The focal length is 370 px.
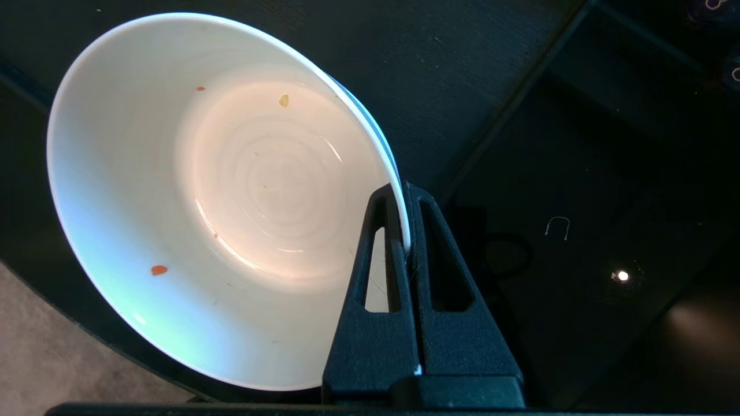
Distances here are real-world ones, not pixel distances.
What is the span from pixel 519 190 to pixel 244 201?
0.15 meters

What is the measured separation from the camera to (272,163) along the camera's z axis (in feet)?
0.58

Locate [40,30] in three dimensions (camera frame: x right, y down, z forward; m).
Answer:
(-0.240, -0.131, 0.269)

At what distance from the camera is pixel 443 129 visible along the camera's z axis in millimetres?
226

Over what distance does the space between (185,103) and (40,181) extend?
211 mm

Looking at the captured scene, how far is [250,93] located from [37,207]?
0.24 metres

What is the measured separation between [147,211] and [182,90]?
0.180 ft

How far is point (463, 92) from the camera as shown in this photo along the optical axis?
222mm

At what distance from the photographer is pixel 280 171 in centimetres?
17.9

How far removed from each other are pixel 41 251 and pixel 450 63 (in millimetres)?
328

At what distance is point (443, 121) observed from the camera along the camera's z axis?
226mm

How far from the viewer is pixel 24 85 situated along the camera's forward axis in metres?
0.27

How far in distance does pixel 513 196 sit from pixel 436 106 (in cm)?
7.1

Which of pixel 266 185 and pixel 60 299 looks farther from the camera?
pixel 60 299

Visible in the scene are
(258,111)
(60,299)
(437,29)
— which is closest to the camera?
(258,111)

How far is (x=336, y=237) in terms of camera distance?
17.9 centimetres

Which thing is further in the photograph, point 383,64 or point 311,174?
point 383,64

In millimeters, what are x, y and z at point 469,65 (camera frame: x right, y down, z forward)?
(59, -86, 220)

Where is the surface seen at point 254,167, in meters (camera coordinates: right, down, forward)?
(-0.056, -0.021, 0.179)

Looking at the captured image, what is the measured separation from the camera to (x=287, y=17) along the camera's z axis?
0.783 ft

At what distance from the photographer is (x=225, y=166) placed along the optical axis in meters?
0.18

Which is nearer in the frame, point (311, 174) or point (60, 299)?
point (311, 174)

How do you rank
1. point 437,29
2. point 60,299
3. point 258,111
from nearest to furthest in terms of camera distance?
point 258,111
point 437,29
point 60,299
